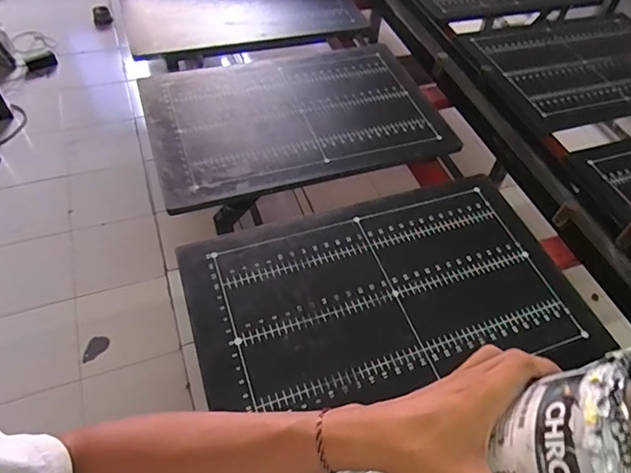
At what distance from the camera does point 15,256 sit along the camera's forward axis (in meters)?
1.71

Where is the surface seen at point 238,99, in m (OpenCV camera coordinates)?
(-0.159, -0.286, 0.992)

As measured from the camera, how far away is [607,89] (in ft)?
3.42

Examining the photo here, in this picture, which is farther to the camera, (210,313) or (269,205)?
(269,205)

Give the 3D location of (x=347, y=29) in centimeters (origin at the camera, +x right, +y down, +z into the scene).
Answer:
(8.1, -50.7, 114.8)

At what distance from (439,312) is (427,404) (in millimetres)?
409

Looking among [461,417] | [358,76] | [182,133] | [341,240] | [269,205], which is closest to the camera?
[461,417]

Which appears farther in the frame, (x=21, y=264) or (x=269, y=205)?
(x=21, y=264)

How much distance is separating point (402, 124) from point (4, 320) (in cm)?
135.9

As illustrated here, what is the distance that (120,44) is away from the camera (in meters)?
2.46

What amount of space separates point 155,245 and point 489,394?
5.384 feet

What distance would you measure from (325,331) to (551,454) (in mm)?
448

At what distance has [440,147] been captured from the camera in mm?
933

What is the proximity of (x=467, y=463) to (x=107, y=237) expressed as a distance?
5.736ft

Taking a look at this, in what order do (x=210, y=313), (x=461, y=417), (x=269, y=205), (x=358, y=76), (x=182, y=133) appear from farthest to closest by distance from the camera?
1. (x=269, y=205)
2. (x=358, y=76)
3. (x=182, y=133)
4. (x=210, y=313)
5. (x=461, y=417)

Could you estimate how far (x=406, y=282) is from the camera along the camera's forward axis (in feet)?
2.45

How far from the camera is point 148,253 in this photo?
1768 millimetres

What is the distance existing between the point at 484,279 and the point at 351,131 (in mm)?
395

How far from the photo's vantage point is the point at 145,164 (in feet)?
6.39

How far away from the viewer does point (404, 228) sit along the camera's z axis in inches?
31.94

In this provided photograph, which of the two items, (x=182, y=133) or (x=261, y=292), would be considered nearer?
(x=261, y=292)

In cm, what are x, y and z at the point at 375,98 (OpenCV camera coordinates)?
(13.2, -30.1, 101.8)

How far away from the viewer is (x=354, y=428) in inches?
12.83
